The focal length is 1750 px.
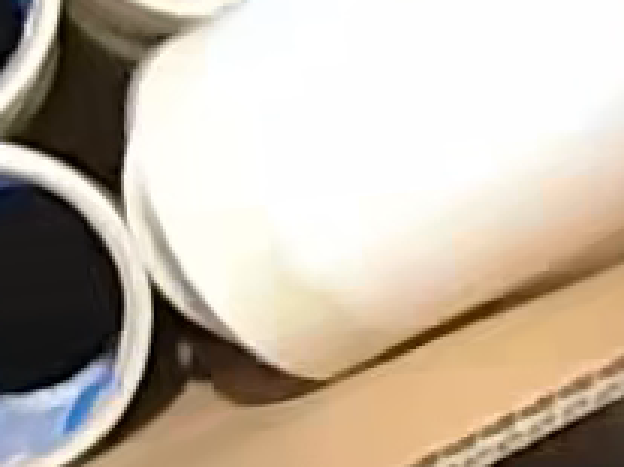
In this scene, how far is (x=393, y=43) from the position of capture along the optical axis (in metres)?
0.411

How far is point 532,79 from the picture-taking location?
1.345 ft

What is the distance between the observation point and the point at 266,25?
0.408 m

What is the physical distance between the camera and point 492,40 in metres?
0.413

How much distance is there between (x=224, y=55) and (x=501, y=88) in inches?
2.57

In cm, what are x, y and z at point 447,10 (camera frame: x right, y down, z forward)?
(3.2, -5.3, 41.4)

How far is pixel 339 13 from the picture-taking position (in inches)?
16.19

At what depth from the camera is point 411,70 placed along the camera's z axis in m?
0.410

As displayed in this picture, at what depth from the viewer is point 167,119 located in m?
0.395

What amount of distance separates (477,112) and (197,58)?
6.7 cm

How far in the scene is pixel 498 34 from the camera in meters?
0.413

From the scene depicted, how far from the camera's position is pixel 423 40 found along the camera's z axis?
0.412 meters

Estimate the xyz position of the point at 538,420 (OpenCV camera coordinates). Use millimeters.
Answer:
(39, 32, 303)

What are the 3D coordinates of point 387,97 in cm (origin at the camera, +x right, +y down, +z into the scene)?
(1.8, -3.2, 40.7)
